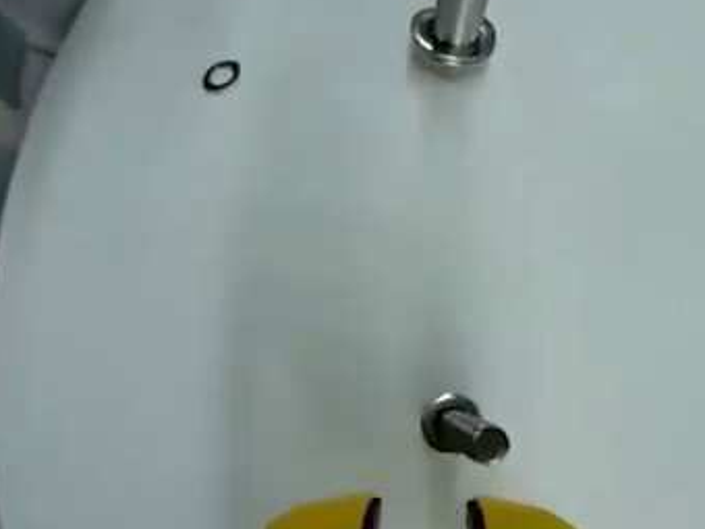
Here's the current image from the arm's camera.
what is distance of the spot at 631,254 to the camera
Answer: roughly 150 millimetres
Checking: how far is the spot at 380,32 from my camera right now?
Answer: roughly 187 millimetres
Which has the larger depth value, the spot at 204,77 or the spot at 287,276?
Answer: the spot at 204,77
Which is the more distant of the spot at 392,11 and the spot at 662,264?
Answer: the spot at 392,11
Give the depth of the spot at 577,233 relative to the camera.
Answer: roughly 154 millimetres
